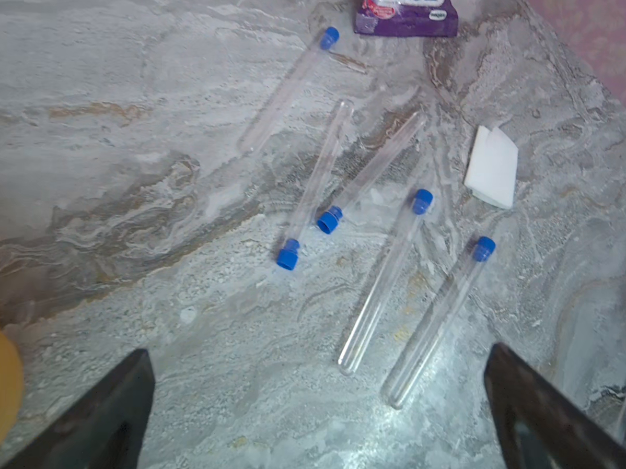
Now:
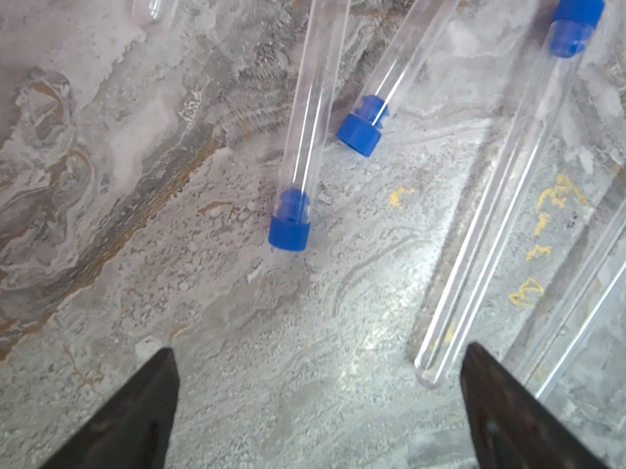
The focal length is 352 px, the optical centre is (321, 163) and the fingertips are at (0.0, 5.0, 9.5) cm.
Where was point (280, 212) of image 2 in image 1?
[286, 248]
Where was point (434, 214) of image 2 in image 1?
[357, 275]
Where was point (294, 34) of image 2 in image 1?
[305, 174]
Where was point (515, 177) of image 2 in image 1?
[397, 267]
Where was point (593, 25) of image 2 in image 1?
[430, 203]
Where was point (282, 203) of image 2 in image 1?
[287, 244]
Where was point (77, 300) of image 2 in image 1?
[159, 273]
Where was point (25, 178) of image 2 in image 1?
[160, 201]
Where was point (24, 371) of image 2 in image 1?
[109, 310]
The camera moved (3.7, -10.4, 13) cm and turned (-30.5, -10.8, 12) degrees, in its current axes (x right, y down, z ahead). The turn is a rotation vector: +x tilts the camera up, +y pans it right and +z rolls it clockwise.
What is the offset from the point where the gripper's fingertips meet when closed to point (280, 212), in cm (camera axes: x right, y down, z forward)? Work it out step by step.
In image 1: (286, 248)
Lens distortion: small
Without the rotation = (286, 248) rotated by (30.5, 10.8, -12) degrees = (352, 55)
Shift in y = 55 - 212 = -157 px
Pixels from centre = 55 - 163 = -108 px
Depth = (focal length × move down - pixels from centre × move ahead) / shift = (352 × (-10.4) - (-108) × 13) / (-157) = (-3660.8 - (-1404)) / (-157) = -2256.8 / (-157) = 14.4 cm
Right of the camera = (x - centre x) × depth / focal length = (280 - 321) × 14.4 / 352 = -1.7 cm
Down from the camera = (y - centre y) × depth / focal length = (212 - 163) × 14.4 / 352 = 2.0 cm
From the fingertips = (right, down, depth) - fingertips = (-1.7, 2.0, 14.4) - (0.0, 5.0, 9.5) = (-1.7, -3.0, 4.9) cm
Would closing now pinch that exact spot? no
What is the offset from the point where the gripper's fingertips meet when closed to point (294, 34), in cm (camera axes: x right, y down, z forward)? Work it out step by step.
In image 1: (305, 174)
Lens distortion: small, but non-square pixels can throw off triangulation
Depth ≈ 14.0 cm
Right of the camera ≈ -1.0 cm
Down from the camera ≈ -4.8 cm
From the fingertips = (right, down, depth) - fingertips = (-1.0, -4.8, 14.0) - (0.0, 5.0, 9.5) = (-1.0, -9.8, 4.5) cm
Would closing now pinch that exact spot? no
